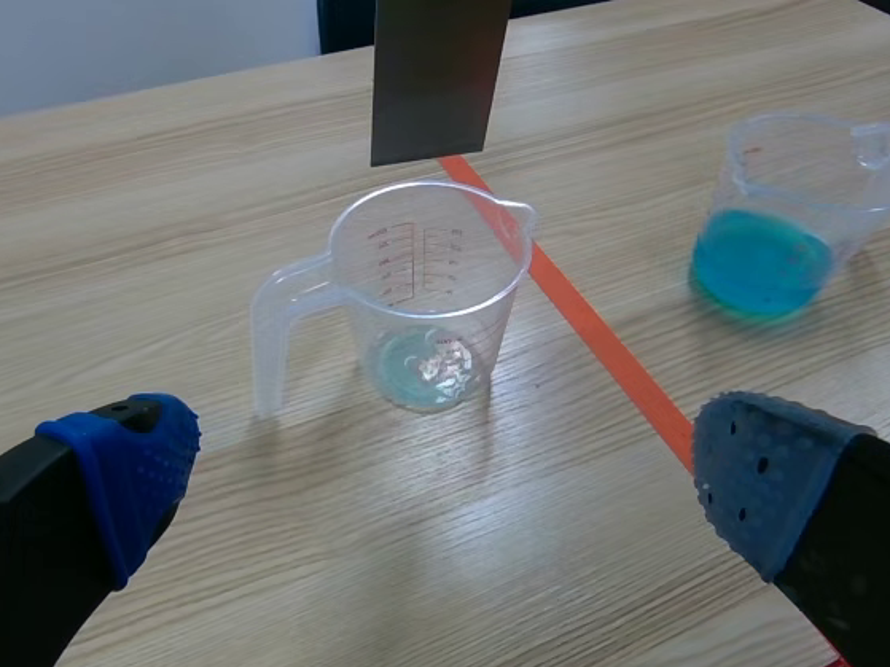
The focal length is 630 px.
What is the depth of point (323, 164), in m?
0.488
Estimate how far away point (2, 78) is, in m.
0.812
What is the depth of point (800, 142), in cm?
36.4
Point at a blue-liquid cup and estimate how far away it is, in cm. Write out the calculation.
Location: (784, 215)
Edges: (787, 315), (807, 117)
Apparent size = sqrt((807 - 787)**2 + (315 - 117)**2) = 199 px
Real size ~ 11.4 cm
Depth = focal length * real size / apparent size = 630 * 11.4 / 199 = 36.1 cm
